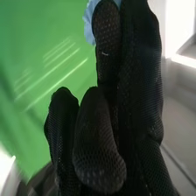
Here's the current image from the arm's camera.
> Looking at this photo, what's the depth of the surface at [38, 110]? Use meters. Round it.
About 1.17 m.
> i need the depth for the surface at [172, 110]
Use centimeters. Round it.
Depth: 295 cm.
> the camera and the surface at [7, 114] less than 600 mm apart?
no
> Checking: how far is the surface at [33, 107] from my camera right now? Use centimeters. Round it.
It's roughly 113 cm from the lens.
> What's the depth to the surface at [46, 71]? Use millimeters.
It's about 1088 mm away.
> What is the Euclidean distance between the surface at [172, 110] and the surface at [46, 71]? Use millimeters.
I'd say 3382 mm.
